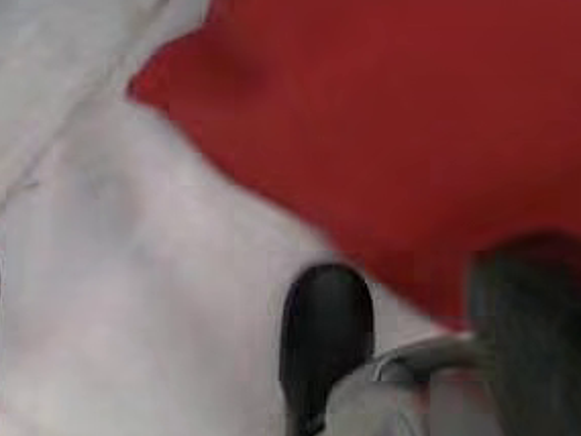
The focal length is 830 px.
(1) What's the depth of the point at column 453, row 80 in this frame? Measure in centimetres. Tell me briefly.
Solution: 39.2cm, roughly.
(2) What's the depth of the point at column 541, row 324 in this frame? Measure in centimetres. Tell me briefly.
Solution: 8.5cm, roughly.
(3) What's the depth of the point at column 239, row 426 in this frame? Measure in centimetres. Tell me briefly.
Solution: 65.1cm, roughly.
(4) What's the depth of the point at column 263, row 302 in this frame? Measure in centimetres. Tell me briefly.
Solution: 64.7cm, roughly.
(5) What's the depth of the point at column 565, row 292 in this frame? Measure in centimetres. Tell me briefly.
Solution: 8.4cm, roughly.
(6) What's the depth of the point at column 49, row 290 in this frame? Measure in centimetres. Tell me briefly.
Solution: 63.5cm, roughly.
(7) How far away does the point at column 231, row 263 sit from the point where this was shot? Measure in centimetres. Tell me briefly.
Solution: Roughly 64.3cm from the viewpoint.
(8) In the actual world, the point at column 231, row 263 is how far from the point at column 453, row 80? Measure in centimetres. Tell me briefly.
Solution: They're about 29.6cm apart.
